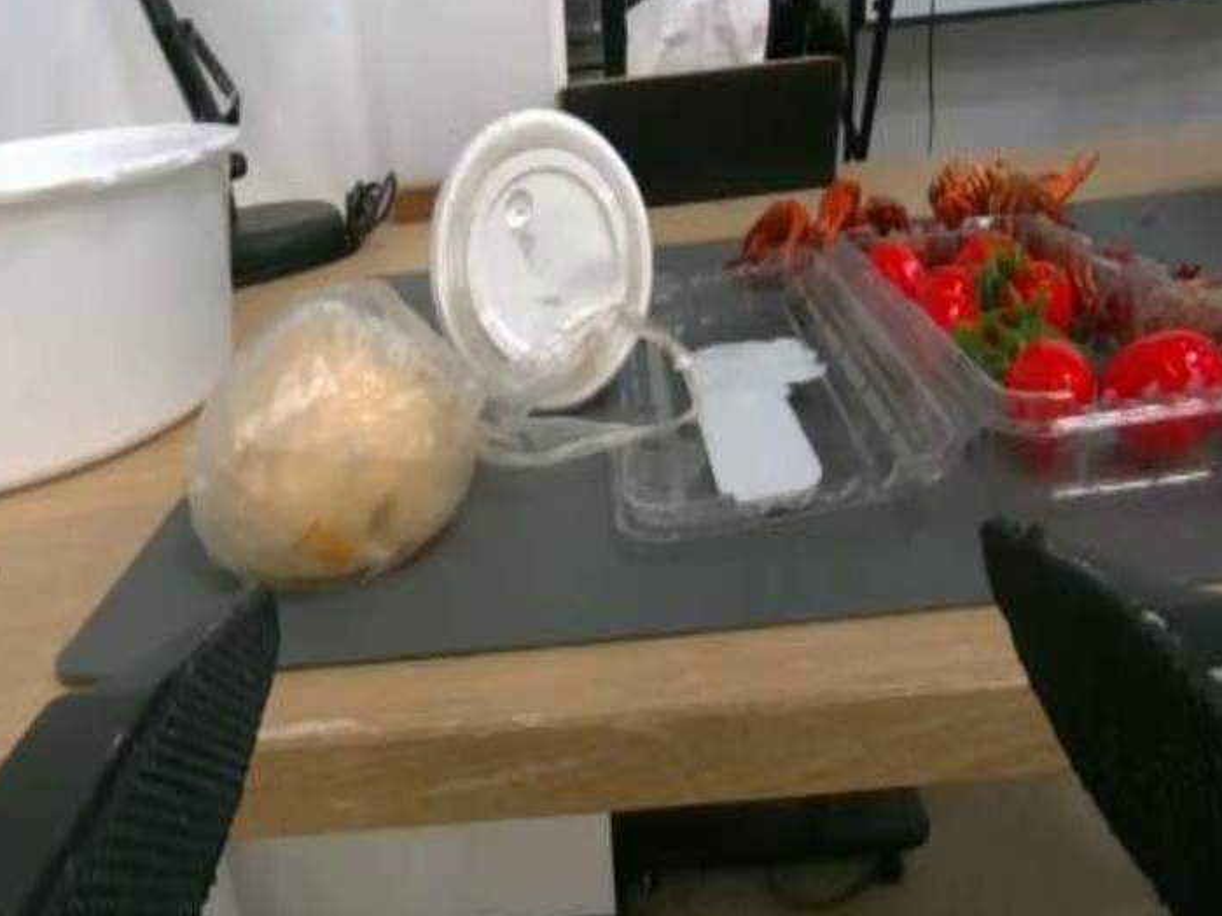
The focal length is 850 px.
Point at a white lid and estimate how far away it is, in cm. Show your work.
Position in the image: (539, 222)
Opposite edges: (430, 271), (639, 192)
Size in pixels = √((639 - 430)² + (271 - 192)²) = 223 px
True size ≈ 8.7 cm
Depth = focal length × true size / size in pixels = 850 × 8.7 / 223 = 33.2 cm
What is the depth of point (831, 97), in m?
0.69
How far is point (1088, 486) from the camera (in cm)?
25.0
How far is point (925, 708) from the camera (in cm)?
19.9
